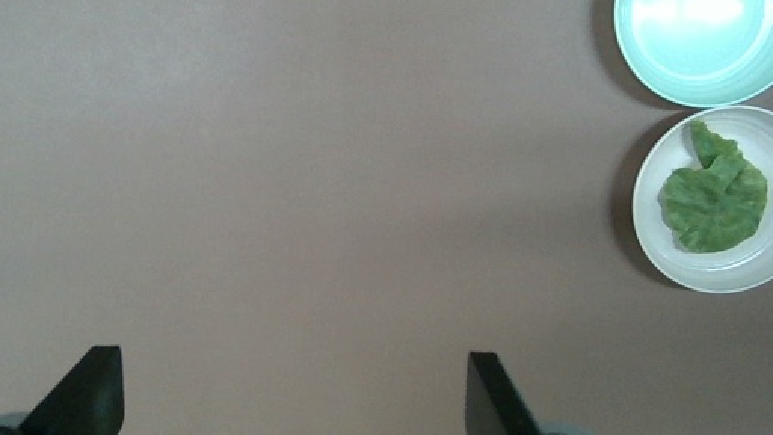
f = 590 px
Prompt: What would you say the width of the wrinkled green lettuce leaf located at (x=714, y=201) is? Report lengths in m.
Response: 0.106 meters

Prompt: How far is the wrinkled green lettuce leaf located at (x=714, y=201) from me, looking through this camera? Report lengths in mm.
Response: 613 millimeters

